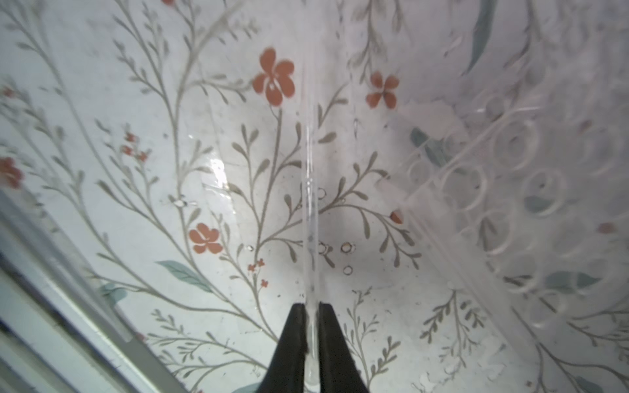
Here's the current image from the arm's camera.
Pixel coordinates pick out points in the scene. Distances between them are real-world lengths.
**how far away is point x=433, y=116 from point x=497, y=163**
4 centimeters

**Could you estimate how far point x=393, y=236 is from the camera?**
11 centimeters

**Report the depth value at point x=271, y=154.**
10 centimeters

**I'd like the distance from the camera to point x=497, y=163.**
10 centimeters

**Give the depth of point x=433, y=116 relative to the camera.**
10 centimeters

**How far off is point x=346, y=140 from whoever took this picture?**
10 centimeters

